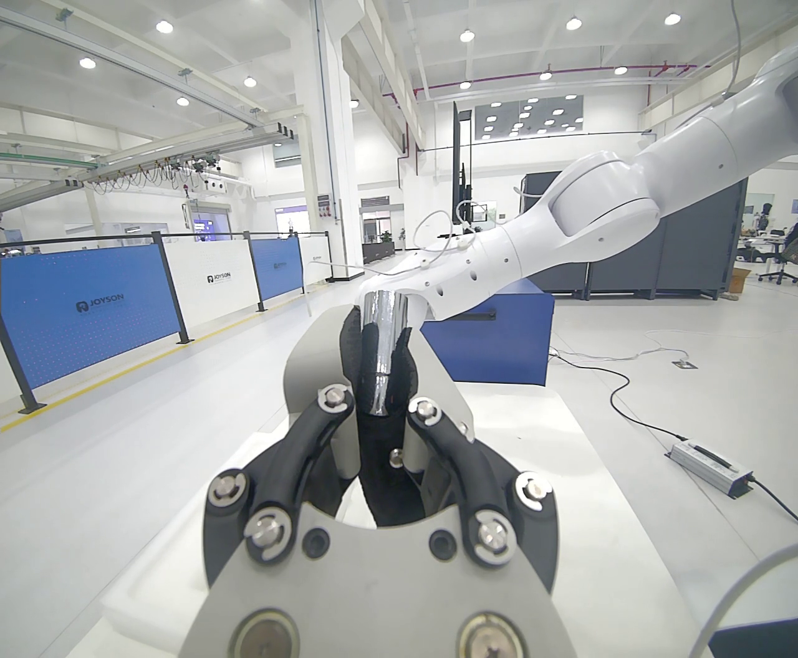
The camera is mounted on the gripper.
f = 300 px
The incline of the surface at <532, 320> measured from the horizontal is 89 deg.
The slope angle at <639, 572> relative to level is 0 deg.
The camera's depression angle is 16 deg.
